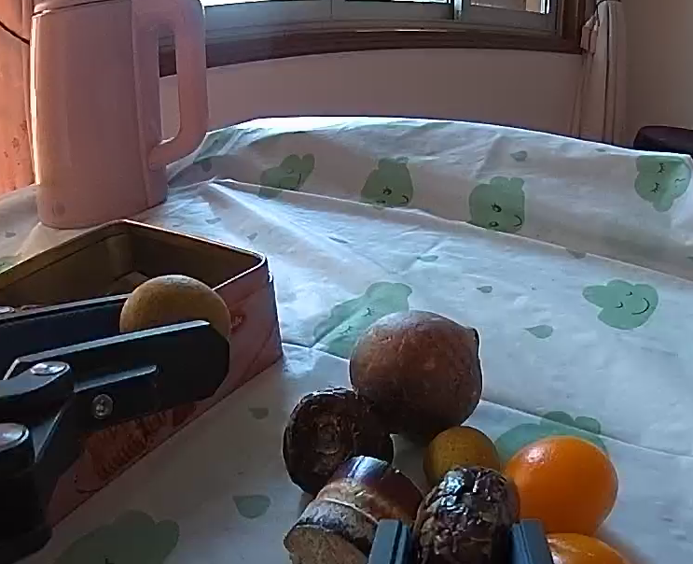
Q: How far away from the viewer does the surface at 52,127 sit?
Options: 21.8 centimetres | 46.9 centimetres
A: 46.9 centimetres
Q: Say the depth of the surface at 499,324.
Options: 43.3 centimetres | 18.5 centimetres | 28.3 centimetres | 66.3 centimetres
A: 28.3 centimetres
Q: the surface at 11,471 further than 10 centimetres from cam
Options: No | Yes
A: No
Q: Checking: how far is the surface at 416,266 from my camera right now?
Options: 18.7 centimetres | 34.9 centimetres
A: 34.9 centimetres
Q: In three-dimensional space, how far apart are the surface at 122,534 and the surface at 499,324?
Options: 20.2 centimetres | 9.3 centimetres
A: 20.2 centimetres
